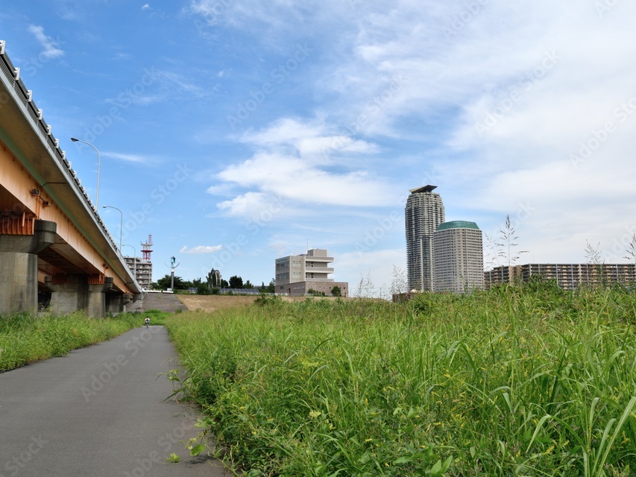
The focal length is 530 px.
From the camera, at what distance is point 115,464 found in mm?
4974

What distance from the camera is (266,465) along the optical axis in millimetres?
4165

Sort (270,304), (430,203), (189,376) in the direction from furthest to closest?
(430,203)
(270,304)
(189,376)

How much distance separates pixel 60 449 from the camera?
543cm

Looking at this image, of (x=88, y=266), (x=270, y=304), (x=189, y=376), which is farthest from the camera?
(x=88, y=266)

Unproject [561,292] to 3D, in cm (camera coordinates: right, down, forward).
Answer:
(415, 92, 915)

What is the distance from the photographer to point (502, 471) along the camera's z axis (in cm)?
286

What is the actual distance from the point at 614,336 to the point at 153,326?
184ft

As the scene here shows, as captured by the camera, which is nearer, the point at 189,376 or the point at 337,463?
the point at 337,463

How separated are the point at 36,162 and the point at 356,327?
1715cm

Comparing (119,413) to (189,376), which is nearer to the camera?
(119,413)

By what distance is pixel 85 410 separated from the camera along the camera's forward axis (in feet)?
25.1

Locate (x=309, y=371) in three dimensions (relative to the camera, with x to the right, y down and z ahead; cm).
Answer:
(-9, 133, 534)

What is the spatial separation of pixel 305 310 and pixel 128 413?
634cm

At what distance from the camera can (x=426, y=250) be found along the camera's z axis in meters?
17.7

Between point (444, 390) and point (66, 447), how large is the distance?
13.1ft

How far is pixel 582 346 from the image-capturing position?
14.5 ft

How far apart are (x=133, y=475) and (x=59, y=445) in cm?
148

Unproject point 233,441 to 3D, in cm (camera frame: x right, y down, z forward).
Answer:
(-84, 201, 529)

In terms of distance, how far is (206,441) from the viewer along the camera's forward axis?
19.0 ft

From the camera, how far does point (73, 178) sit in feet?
78.5

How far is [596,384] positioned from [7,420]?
673cm
